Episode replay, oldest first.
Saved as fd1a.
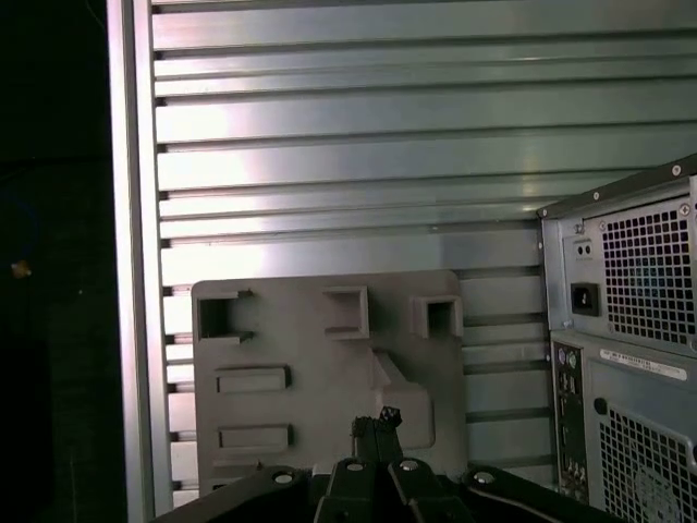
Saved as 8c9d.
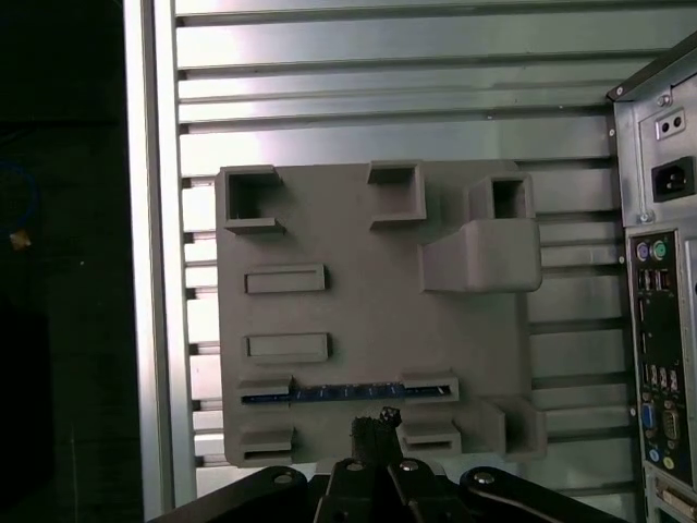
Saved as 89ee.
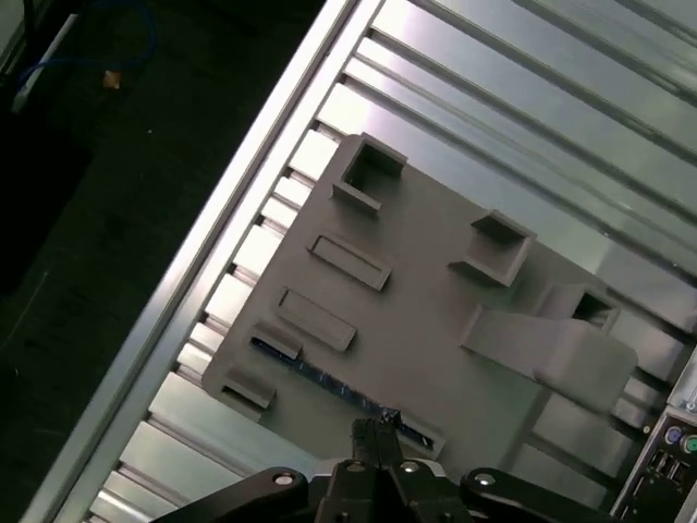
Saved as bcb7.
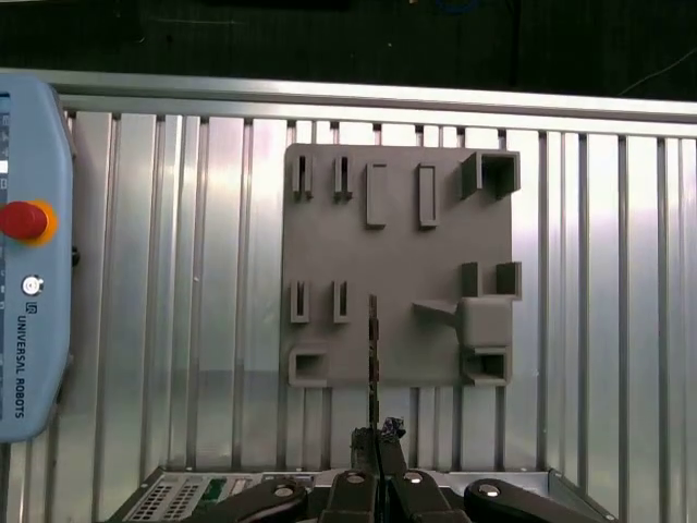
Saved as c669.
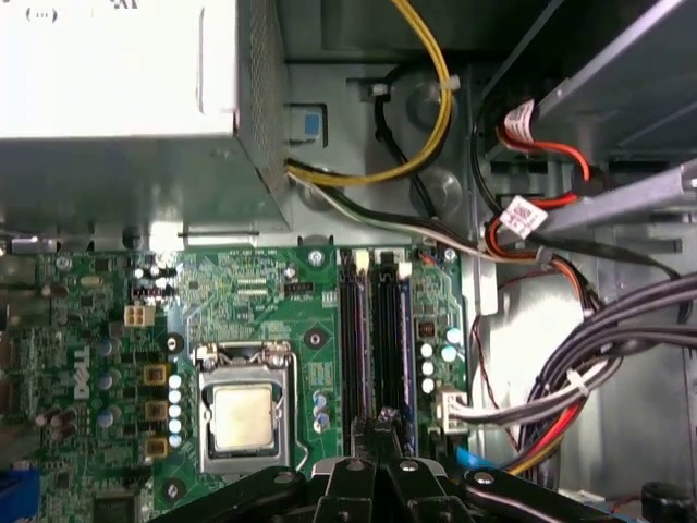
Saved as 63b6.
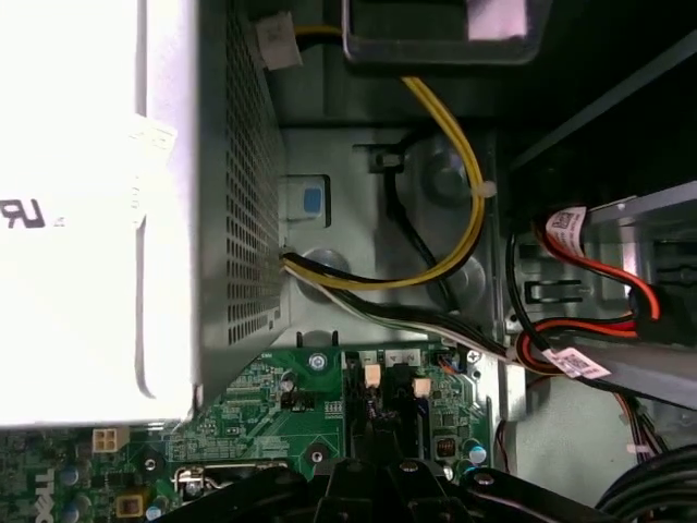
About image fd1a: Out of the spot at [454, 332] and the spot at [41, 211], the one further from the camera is the spot at [41, 211].
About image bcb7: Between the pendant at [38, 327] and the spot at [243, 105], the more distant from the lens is the spot at [243, 105].
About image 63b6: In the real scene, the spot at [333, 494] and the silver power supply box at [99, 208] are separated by 7.3 centimetres, point to point.
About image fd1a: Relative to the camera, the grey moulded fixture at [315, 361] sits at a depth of 34.6 centimetres.
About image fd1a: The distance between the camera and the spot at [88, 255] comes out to 115.3 centimetres.
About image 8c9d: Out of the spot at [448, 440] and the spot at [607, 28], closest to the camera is the spot at [448, 440].
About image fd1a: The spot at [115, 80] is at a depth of 35.7 centimetres.
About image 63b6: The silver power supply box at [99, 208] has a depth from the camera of 6.0 centimetres.
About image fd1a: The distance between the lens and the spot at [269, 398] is 34.5 centimetres.
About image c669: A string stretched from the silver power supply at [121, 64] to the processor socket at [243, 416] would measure 17.6 centimetres.
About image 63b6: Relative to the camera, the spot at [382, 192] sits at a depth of 21.8 centimetres.
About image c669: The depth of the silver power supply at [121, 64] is 9.1 centimetres.
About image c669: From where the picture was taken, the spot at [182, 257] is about 23.0 centimetres away.
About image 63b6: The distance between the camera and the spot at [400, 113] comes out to 20.2 centimetres.
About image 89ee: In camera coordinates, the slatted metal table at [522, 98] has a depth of 31.3 centimetres.
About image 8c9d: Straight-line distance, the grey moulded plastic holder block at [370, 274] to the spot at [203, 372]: 13.7 centimetres.
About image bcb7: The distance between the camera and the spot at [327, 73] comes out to 121.8 centimetres.
